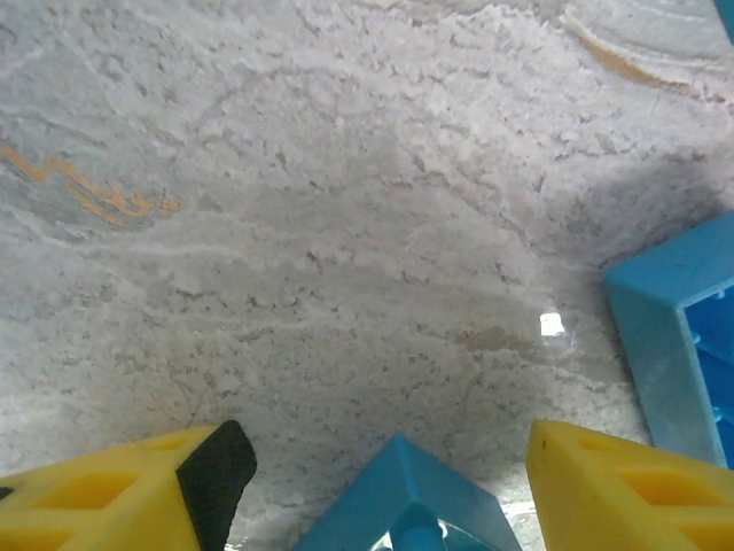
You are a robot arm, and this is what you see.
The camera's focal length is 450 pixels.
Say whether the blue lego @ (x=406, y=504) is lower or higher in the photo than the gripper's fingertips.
lower

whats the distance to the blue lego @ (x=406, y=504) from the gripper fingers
21 millimeters

